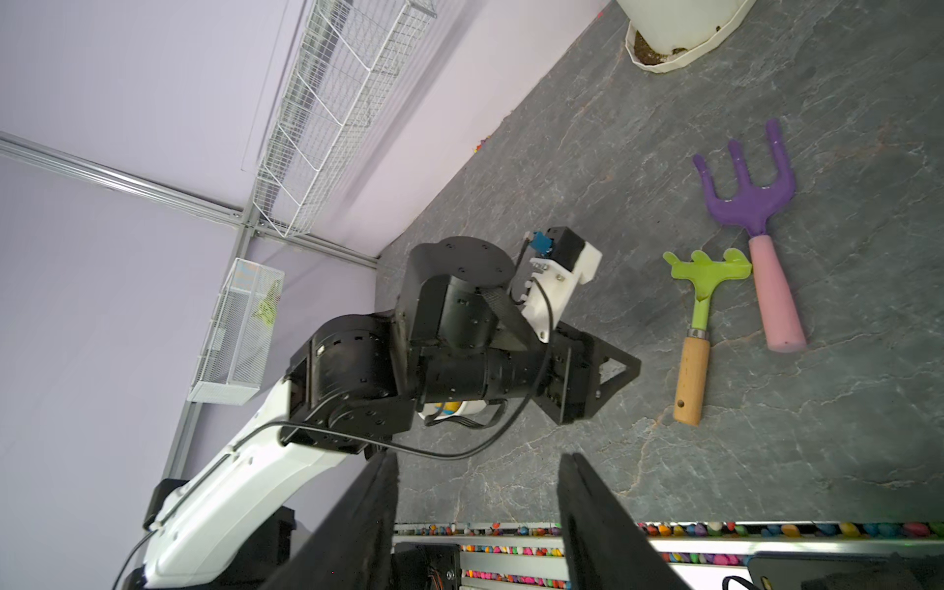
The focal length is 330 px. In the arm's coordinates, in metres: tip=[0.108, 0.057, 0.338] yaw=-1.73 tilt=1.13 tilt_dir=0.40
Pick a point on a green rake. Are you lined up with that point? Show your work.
Green rake: at (697, 327)
Going straight down, the gripper lands at: (752, 455)
Error right in the image ≈ -0.014 m
Error up in the image ≈ 0.112 m
Image right, in the arm's axes = (cos(yaw), sin(yaw)) = (cos(-1.73), sin(-1.73)) = (-0.159, -0.987)
Image up, in the arm's axes = (-sin(yaw), cos(yaw)) = (0.987, -0.159)
Move = error right × image right + error up × image up = -0.014 × (-0.159, -0.987) + 0.112 × (0.987, -0.159) = (0.113, -0.004) m
New position = tip + move = (0.108, 0.057) + (0.113, -0.004) = (0.221, 0.053) m
Distance to move = √(0.113² + (-0.004)²) = 0.113 m
Lined up (within 0.02 m)? 0.113 ≥ 0.02, so no
